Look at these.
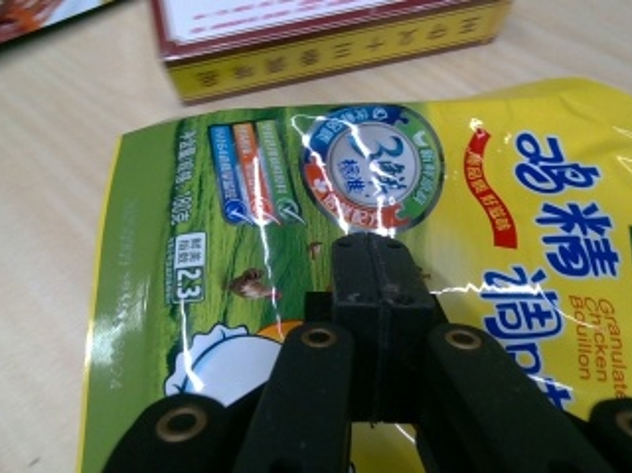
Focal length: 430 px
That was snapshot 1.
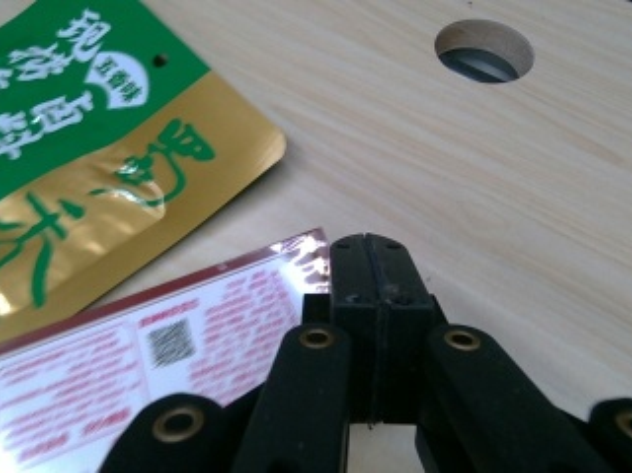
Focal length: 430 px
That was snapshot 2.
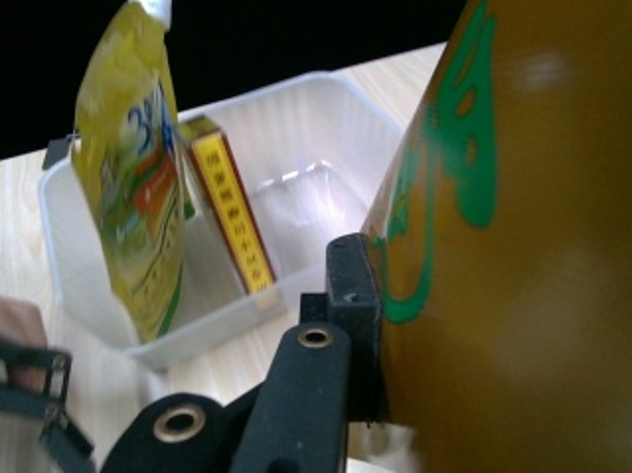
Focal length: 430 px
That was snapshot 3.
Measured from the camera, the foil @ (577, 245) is 0.04 m away.
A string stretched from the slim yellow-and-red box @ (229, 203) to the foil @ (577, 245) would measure 0.23 m.
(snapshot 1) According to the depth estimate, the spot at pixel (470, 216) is 0.13 m from the camera.
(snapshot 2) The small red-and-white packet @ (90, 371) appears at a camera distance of 0.12 m.
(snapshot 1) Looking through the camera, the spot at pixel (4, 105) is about 0.16 m away.
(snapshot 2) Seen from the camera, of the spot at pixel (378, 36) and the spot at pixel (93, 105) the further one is the spot at pixel (378, 36).
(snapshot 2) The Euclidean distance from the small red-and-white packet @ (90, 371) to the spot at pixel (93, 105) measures 0.12 m.
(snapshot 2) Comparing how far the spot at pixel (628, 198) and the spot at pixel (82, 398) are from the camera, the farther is the spot at pixel (628, 198).
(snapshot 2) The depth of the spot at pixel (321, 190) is 0.17 m.
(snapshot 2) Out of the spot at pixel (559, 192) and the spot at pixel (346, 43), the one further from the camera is the spot at pixel (346, 43).
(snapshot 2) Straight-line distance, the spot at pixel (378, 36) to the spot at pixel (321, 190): 0.10 m.
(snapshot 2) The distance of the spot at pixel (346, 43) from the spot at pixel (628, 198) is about 0.15 m.
